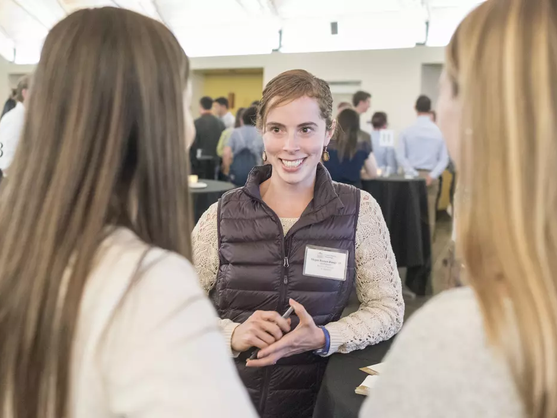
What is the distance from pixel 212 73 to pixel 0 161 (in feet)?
28.2

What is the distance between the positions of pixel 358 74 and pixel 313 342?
867 centimetres

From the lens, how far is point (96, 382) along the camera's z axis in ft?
2.20

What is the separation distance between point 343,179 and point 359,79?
5.29 meters

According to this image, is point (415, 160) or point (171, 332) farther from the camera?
point (415, 160)

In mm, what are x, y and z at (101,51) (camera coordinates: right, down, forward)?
(-227, -201, 736)

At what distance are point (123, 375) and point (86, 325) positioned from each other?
0.08m

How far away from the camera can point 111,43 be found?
0.74 m

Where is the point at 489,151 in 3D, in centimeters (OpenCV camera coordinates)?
(25, -7, 69)

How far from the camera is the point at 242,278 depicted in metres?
1.64

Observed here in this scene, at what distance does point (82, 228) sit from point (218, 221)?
100 cm

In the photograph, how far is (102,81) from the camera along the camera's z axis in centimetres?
73

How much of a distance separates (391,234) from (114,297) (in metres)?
4.40

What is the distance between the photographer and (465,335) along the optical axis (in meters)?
0.66

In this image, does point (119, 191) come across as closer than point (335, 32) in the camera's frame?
Yes

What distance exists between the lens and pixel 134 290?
68 cm

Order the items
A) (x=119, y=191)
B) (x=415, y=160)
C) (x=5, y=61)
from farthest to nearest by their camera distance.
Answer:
(x=5, y=61) > (x=415, y=160) > (x=119, y=191)

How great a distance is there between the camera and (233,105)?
1177 centimetres

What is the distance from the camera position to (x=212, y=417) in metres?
0.65

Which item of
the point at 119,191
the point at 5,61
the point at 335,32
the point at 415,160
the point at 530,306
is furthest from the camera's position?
the point at 5,61

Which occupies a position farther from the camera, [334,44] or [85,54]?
[334,44]

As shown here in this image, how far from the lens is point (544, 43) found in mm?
672

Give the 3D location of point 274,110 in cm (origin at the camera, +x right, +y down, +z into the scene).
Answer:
(-1, -30, 174)
